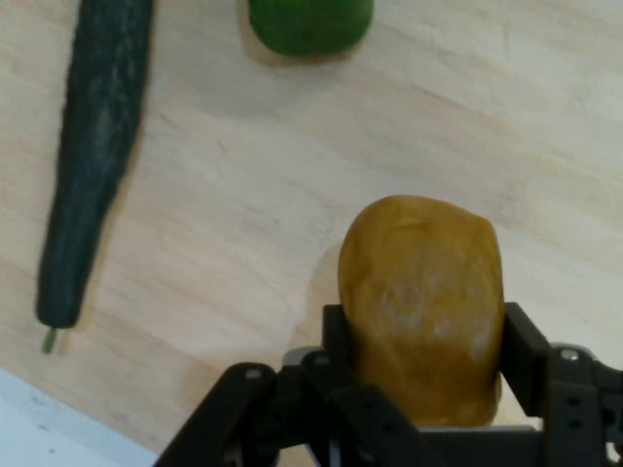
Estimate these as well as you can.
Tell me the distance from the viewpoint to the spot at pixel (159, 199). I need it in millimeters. 311 mm
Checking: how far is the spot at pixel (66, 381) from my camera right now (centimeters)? 29.4 cm
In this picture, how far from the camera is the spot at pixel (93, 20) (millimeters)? 301 mm
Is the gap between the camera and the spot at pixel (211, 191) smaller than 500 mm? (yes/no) Yes
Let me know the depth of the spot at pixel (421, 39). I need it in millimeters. 319 mm
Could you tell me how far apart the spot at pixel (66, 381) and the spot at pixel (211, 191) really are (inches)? 4.7 in
